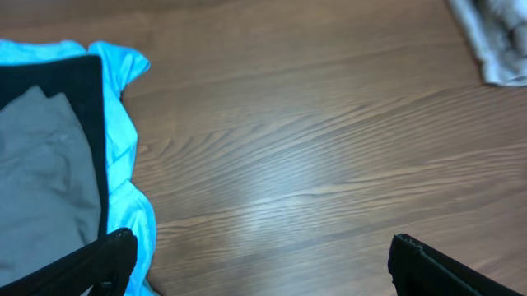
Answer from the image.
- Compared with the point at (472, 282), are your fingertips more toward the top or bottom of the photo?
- Top.
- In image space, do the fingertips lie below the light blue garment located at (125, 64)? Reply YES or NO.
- YES.
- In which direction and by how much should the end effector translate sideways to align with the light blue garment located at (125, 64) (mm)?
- Left by 227mm.
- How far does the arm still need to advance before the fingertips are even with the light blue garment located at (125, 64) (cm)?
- ~37.7cm.
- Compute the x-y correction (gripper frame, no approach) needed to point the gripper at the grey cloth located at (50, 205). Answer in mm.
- Left by 265mm, down by 135mm.
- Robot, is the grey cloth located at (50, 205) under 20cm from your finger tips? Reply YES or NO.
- NO.
